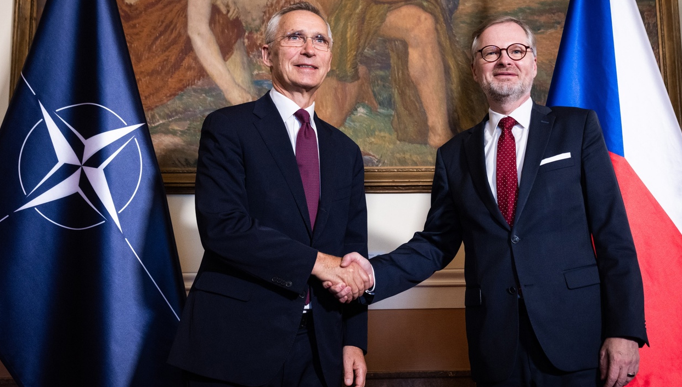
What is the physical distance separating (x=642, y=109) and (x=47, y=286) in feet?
8.45

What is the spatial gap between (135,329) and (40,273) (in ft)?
1.40

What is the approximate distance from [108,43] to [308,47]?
3.24ft

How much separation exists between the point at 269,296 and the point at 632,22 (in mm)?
2100

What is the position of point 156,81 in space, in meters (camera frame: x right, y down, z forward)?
(-0.95, -0.57, 2.82)

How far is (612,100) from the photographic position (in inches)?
95.8

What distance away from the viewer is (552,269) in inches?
66.2

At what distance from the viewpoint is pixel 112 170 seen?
7.36 ft

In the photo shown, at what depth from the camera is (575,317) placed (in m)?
1.65

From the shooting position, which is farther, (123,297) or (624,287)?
(123,297)

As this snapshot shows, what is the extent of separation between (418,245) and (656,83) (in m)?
1.34

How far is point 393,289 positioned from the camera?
1977 millimetres

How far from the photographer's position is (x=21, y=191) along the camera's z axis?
218 cm

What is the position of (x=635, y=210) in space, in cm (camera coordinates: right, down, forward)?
(120, 7, 224)

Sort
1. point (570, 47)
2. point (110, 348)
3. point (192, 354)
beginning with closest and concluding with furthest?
1. point (192, 354)
2. point (110, 348)
3. point (570, 47)

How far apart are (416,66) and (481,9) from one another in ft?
1.57

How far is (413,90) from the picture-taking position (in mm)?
2856

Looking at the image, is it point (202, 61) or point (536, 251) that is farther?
point (202, 61)

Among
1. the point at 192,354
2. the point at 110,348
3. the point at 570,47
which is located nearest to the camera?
the point at 192,354

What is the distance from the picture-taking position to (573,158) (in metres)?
1.79

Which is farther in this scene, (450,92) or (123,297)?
(450,92)

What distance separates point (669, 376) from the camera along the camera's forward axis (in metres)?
2.10

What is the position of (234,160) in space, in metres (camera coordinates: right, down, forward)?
(-0.33, -0.10, 1.72)
